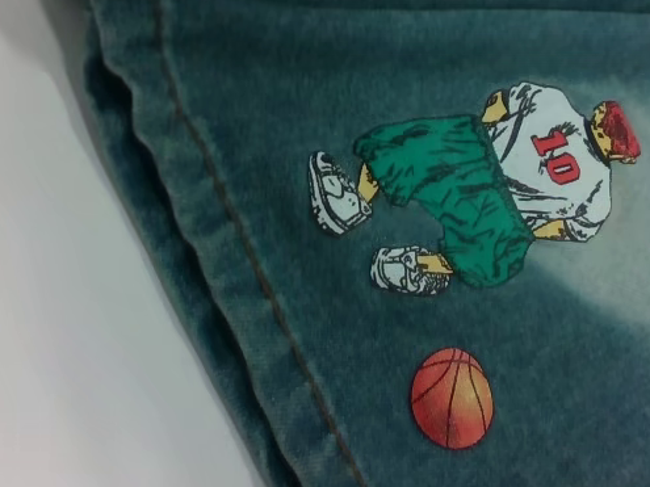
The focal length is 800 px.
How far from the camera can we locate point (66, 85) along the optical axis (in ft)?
0.63

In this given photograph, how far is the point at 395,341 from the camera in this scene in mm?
214

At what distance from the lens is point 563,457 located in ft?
0.77

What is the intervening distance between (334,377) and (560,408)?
0.08 metres

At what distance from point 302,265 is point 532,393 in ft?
0.27

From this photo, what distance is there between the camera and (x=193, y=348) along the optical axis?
7.52 inches

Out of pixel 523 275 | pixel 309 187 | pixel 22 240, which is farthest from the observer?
pixel 523 275

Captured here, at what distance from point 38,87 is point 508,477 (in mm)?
158

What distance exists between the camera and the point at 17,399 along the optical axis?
166mm

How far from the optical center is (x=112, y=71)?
0.622 feet

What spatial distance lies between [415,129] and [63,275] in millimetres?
117

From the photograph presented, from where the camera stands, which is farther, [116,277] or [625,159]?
[625,159]

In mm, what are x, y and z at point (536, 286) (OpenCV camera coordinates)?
(66, 13, 254)

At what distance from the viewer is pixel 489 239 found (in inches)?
9.84

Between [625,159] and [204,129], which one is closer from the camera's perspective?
[204,129]

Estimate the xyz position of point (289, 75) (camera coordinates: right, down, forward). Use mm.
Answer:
(-10, -46, 217)

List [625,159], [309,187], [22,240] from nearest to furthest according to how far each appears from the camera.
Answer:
[22,240]
[309,187]
[625,159]

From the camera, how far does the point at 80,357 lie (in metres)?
0.17

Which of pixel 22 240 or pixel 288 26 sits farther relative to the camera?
pixel 288 26

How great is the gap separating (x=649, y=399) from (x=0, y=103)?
21.2 cm

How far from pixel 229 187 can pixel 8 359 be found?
66 millimetres

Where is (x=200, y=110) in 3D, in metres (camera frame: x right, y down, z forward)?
(-0.031, -0.033, 0.200)

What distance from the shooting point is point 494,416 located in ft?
0.74
